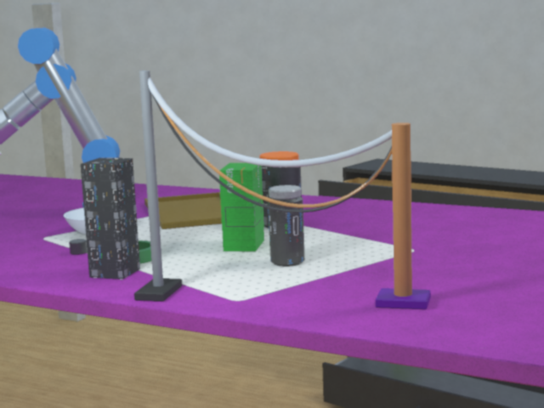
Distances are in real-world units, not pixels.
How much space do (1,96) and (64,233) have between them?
105.36 inches

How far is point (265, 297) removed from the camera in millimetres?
1566

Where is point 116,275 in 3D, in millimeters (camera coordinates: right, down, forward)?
(-272, 126, 1704)

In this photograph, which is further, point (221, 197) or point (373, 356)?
point (221, 197)

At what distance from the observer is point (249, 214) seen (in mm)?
1845

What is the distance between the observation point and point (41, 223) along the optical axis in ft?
7.212

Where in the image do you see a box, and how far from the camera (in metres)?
(110,218), 1.685 metres

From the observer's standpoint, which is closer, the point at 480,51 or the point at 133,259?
the point at 133,259

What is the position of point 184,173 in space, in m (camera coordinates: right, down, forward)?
(-0.427, -0.147, 4.730)

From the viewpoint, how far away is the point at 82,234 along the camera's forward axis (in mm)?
2067

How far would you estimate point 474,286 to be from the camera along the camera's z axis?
1.585 m

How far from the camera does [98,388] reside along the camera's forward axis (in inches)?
130.84

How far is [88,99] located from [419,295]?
336.4 centimetres

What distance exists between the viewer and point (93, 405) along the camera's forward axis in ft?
10.435

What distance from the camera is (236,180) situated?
1.836m

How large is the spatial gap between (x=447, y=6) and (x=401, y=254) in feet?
11.313

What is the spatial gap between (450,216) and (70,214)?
0.818 metres

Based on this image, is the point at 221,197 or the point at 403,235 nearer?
the point at 403,235
